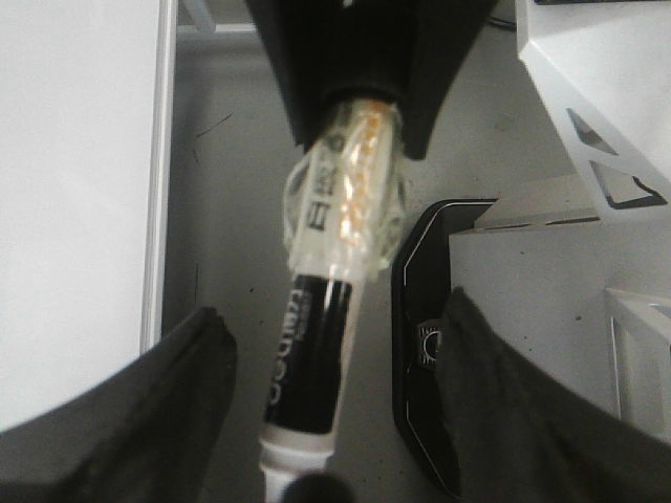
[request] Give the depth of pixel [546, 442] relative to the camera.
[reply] 0.072 metres
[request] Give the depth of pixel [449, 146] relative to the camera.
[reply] 1.111 metres
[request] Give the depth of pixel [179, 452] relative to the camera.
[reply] 0.091 metres
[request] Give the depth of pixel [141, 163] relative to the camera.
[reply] 0.401 metres
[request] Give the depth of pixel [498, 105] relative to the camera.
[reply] 1.124 metres
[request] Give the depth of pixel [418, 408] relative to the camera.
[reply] 0.911 metres
